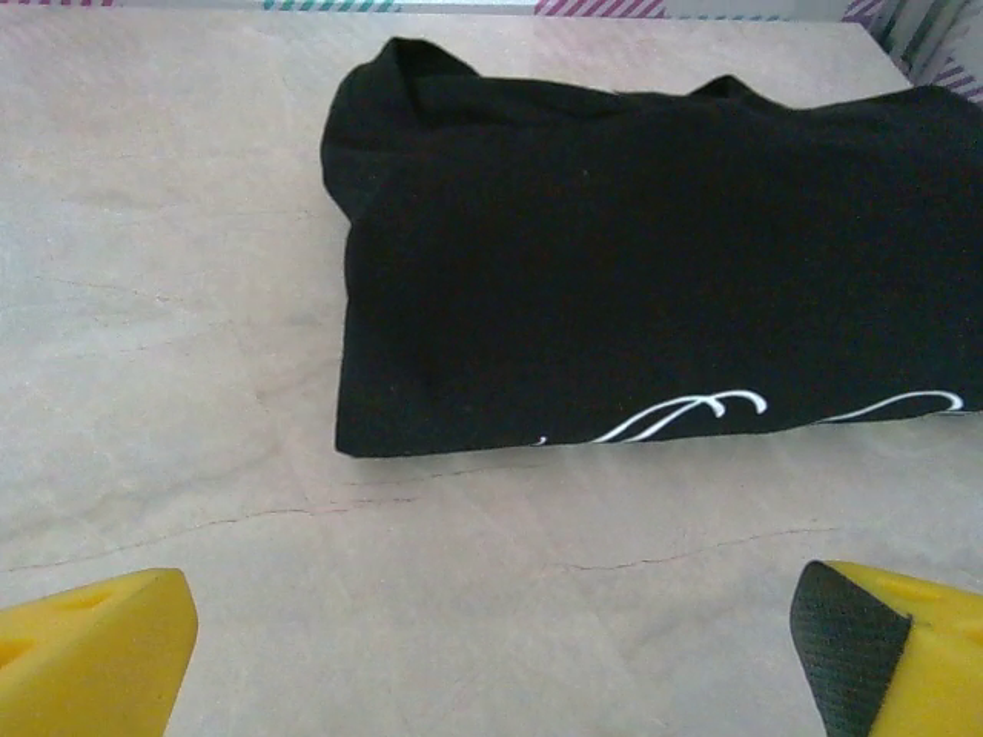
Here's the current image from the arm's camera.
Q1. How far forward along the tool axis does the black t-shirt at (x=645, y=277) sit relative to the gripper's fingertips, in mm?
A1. Around 94 millimeters to go.

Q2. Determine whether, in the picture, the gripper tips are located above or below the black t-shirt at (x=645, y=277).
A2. In the picture, the gripper tips are below the black t-shirt at (x=645, y=277).

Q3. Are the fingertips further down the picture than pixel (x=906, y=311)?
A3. Yes.

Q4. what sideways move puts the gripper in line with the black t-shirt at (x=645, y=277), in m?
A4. Best guess: 0.043 meters right.

